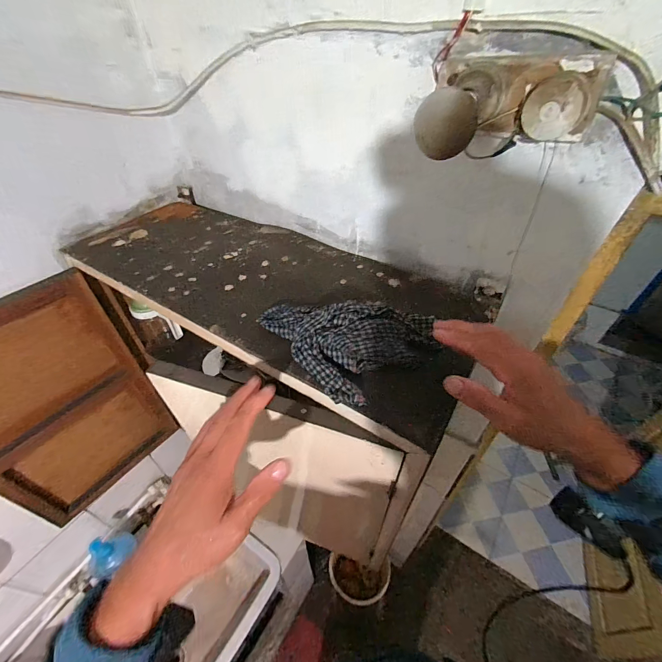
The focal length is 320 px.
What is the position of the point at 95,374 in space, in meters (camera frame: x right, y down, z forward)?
(-0.563, 0.103, 0.777)

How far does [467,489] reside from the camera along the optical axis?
6.063 ft

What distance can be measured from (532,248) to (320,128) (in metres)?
0.377

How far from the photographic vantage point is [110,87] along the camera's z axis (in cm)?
62.6

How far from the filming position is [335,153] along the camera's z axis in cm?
54.2

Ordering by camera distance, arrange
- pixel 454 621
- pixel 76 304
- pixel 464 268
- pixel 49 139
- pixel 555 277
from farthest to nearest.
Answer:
pixel 454 621 → pixel 76 304 → pixel 49 139 → pixel 464 268 → pixel 555 277

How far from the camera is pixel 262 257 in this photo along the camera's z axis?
0.609 m

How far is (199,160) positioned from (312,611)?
5.919ft

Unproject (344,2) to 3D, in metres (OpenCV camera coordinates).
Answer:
(0.017, -0.419, 0.414)

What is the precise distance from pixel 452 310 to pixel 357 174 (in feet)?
0.900

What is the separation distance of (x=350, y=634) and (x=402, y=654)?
0.759ft

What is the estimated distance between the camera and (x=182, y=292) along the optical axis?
542mm

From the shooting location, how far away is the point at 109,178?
0.702 m

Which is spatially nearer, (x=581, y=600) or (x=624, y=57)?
(x=624, y=57)

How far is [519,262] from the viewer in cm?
47.9

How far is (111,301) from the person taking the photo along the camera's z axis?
743 mm

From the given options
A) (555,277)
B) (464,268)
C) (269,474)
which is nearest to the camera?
(269,474)

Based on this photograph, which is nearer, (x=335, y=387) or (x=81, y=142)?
(x=335, y=387)

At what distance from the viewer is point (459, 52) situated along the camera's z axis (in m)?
0.379

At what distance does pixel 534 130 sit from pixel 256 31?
439mm

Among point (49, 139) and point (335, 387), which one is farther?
point (49, 139)

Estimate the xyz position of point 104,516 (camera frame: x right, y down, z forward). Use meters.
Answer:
(-0.729, 0.596, 1.043)

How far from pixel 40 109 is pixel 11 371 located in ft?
1.638
